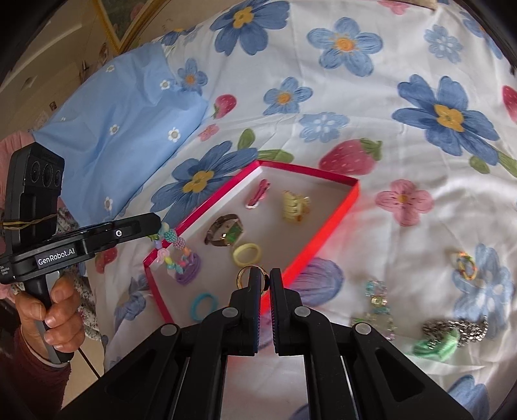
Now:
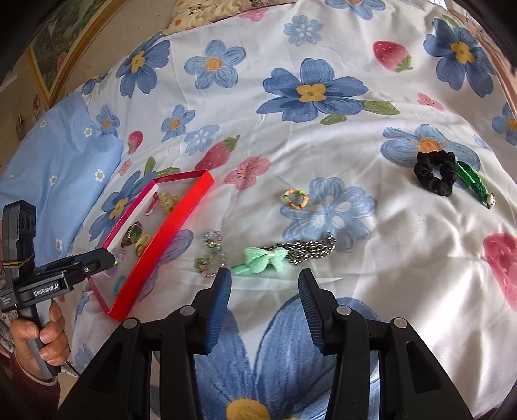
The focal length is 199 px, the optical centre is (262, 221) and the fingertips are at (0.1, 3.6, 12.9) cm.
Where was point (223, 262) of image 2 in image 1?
[392, 331]
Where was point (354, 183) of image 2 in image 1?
[505, 262]
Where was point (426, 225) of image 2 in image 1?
out of view
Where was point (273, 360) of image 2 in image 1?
out of view
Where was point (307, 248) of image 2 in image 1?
[469, 330]
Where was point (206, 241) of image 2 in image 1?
[374, 296]
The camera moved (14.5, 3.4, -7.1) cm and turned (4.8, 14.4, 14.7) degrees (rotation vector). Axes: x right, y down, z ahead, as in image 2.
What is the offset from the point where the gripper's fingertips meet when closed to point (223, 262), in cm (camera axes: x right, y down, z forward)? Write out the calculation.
Same point in image 1: (392, 331)
Lens distortion: too large to triangulate
Estimated depth ≈ 21.6 cm
Right of the camera ≈ -4.3 cm
Down from the camera ≈ 4.6 cm
From the fingertips = (right, down, depth) - fingertips = (-4.3, 4.6, 21.6) - (0.1, 3.6, 12.9) = (-4.4, 1.0, 8.7) cm
Is that point where the fingertips would close? no
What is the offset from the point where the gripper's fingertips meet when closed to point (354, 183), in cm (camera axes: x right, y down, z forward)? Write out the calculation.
Same point in image 1: (505, 262)
Lens distortion: too large to triangulate
Estimated depth ≈ 22.2 cm
Right of the camera ≈ 11.3 cm
Down from the camera ≈ -4.6 cm
From the fingertips = (right, down, depth) - fingertips = (11.3, -4.6, 22.2) - (0.1, 3.6, 12.9) = (11.2, -8.2, 9.3) cm
Is that point where the fingertips would close? no
